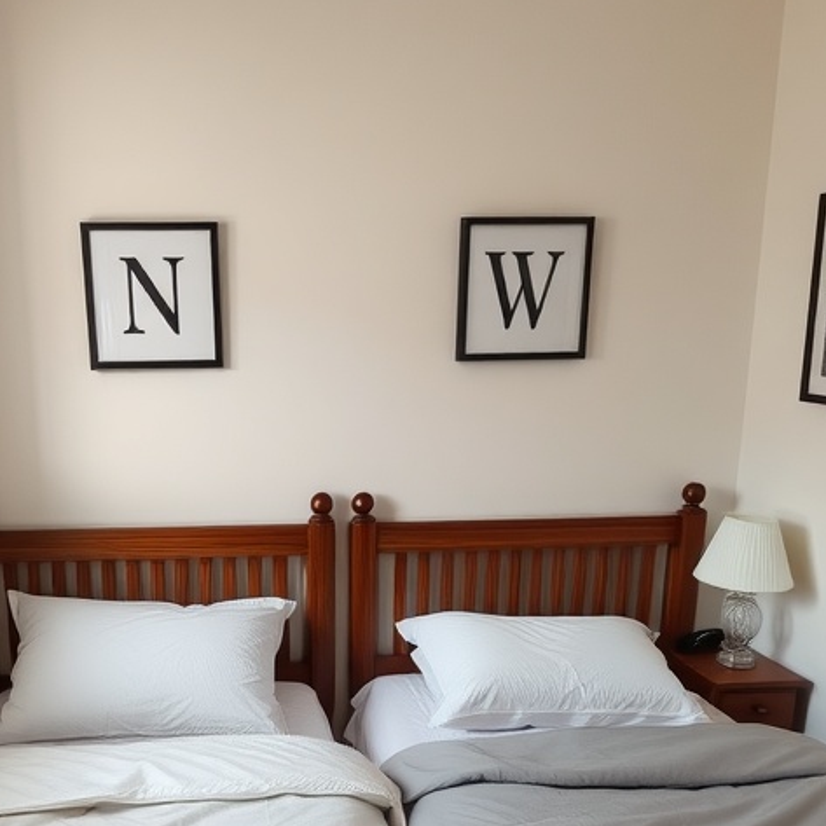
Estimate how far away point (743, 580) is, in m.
2.414
